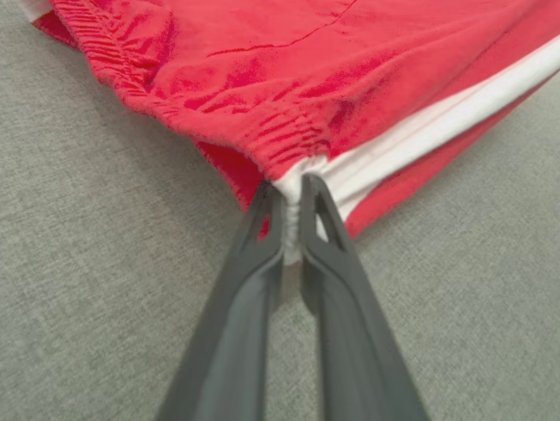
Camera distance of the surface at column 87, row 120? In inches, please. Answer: 6.6
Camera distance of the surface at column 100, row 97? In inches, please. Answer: 7.0
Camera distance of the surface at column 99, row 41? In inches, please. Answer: 6.6
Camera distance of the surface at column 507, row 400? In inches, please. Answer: 6.5
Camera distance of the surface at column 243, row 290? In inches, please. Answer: 2.8
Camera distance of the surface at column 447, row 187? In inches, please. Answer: 8.8
